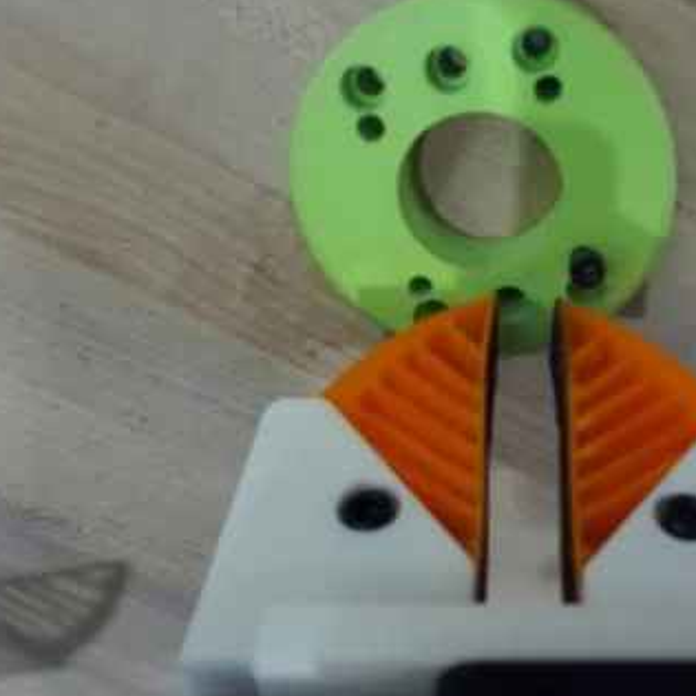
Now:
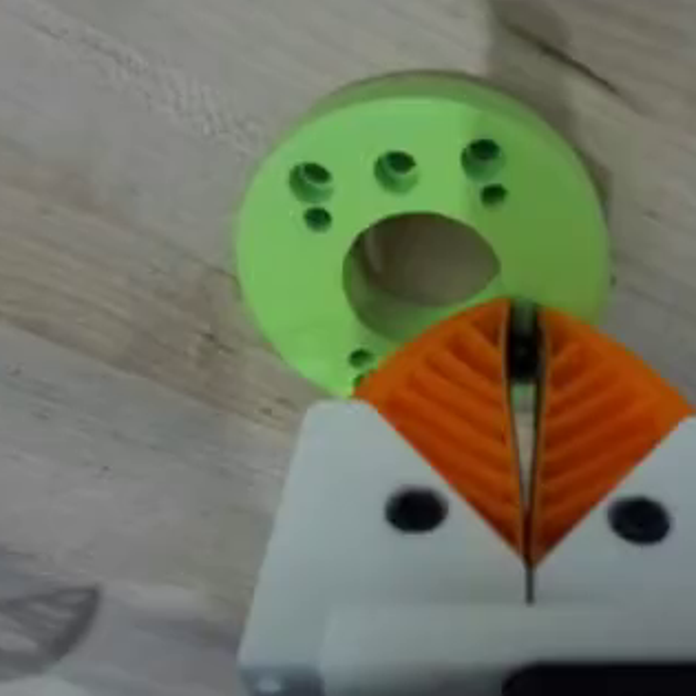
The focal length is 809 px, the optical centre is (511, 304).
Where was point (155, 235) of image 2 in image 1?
[209, 151]
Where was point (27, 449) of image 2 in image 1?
[65, 395]
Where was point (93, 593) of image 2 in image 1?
[121, 569]
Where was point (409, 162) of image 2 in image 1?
[461, 61]
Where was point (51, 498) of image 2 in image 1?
[85, 453]
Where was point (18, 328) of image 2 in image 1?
[66, 255]
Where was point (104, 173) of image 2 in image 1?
[163, 82]
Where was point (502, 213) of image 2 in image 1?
[565, 104]
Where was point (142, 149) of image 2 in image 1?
[202, 56]
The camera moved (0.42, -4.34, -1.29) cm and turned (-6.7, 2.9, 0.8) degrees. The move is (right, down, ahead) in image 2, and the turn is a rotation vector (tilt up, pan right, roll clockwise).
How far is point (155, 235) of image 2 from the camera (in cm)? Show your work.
Match in image 1: (209, 151)
Lens distortion: small
Corrected for the turn = (209, 151) rotated by (6.7, -2.9, -0.8) degrees = (149, 51)
Parallax in y = 51 − 235 = -184 px
Pixels from centre = 51 − 304 = -253 px
Depth = (focal length × move down − pixels from centre × move ahead) ÷ parallax = (809 × (-4.34) − (-253) × (-1.29)) ÷ (-184) = (-3511.06 − 326.37) ÷ (-184) = -3837.43 ÷ (-184) = 20.9 cm
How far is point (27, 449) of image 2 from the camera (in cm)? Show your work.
Match in image 1: (65, 395)
Lens distortion: small
Corrected for the turn = (65, 395) rotated by (6.7, -2.9, -0.8) degrees = (14, 308)
Parallax in y = 308 − 449 = -141 px
Pixels from centre = 308 − 304 = 4 px
Depth = (focal length × move down − pixels from centre × move ahead) ÷ parallax = (809 × (-4.34) − 4 × (-1.29)) ÷ (-141) = (-3511.06 − (-5.16)) ÷ (-141) = -3505.9 ÷ (-141) = 24.9 cm
